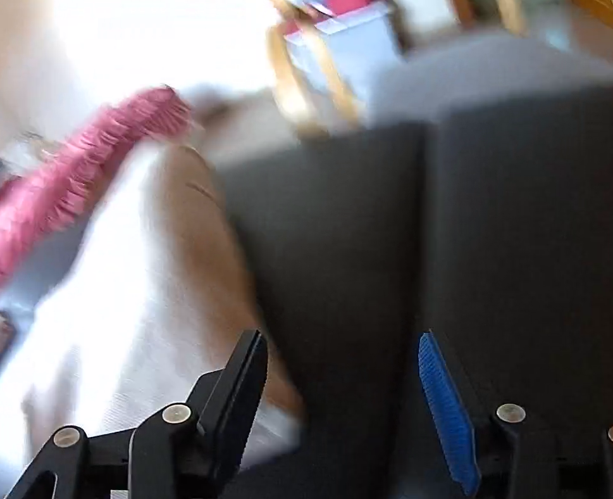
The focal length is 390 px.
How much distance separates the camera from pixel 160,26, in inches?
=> 88.7 in
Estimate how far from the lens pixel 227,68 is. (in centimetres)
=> 244.7 cm
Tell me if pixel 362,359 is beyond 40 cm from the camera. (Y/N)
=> N
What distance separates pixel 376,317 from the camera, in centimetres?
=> 21.6 cm
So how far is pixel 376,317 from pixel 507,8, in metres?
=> 0.830 m
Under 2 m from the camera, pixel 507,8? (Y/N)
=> Y
